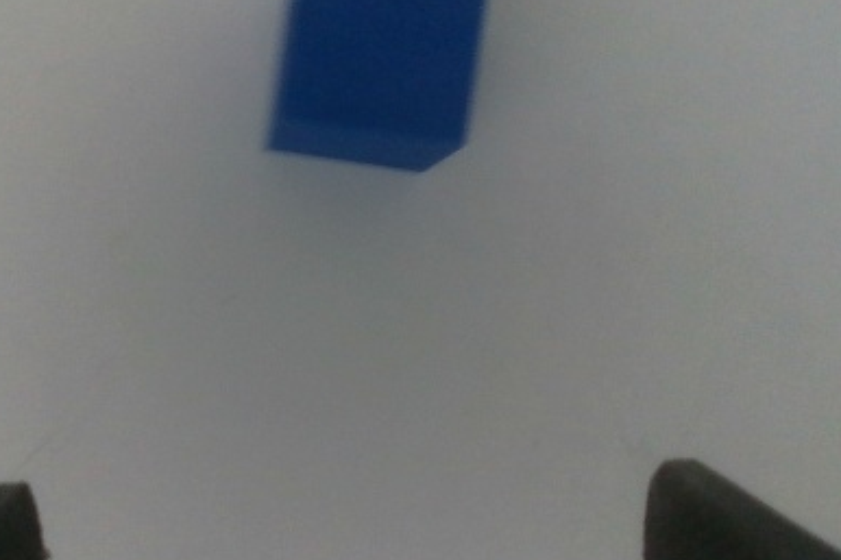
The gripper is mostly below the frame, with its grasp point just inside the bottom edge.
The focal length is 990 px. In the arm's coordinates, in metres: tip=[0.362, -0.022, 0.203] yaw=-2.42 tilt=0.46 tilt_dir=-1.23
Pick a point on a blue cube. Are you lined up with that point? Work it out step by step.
Blue cube: pixel (375, 46)
Going straight down, the gripper lands at: (233, 440)
Gap right in the picture ≈ 0.033 m
Gap up in the picture ≈ 0.099 m
Picture right, in the arm's axes = (cos(yaw), sin(yaw)) = (cos(-2.42), sin(-2.42)) = (-0.751, -0.661)
Picture up, in the arm's axes = (-sin(yaw), cos(yaw)) = (0.661, -0.751)
Move = gap right × picture right + gap up × picture up = 0.033 × (-0.751, -0.661) + 0.099 × (0.661, -0.751) = (0.041, -0.096) m
Target = tip + move = (0.362, -0.022) + (0.041, -0.096) = (0.403, -0.118) m
Length of the move = √(0.041² + (-0.096)²) = 0.104 m
Lined up (within 0.02 m)? 0.104 ≥ 0.02, so no
